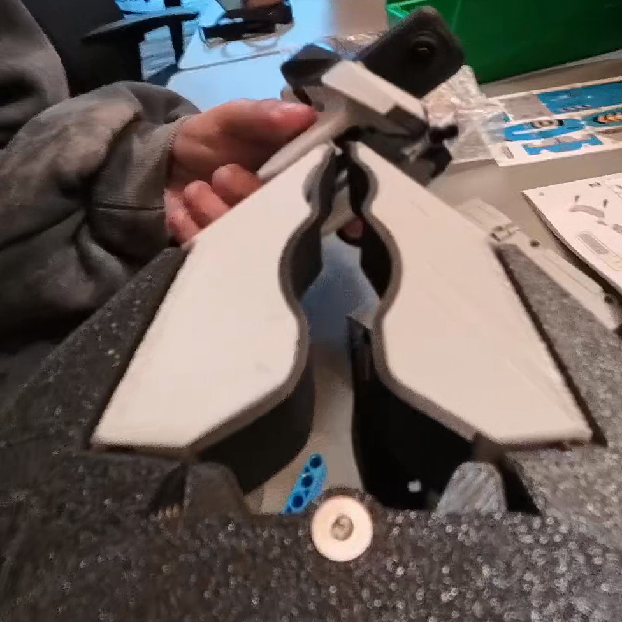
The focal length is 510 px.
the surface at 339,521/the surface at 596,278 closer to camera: the surface at 339,521
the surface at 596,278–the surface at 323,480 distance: 178 mm
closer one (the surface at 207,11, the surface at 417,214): the surface at 417,214
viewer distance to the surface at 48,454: 70 mm
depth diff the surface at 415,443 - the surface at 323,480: -154 mm
